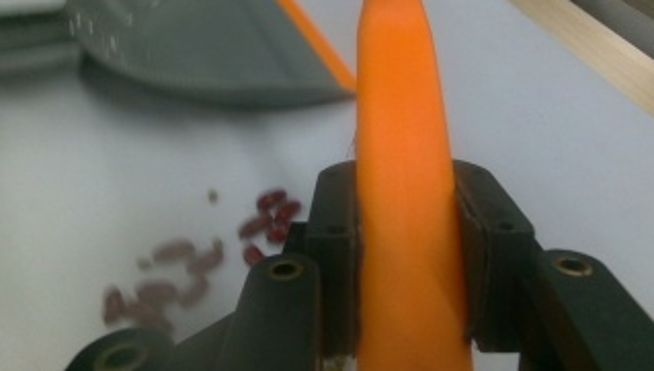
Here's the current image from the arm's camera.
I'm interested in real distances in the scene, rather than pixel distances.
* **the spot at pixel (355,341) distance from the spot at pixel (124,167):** 19.5 centimetres
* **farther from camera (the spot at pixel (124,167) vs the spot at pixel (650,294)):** The spot at pixel (124,167)
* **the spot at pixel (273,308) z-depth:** 6.2 centimetres
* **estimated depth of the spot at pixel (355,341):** 8.0 centimetres
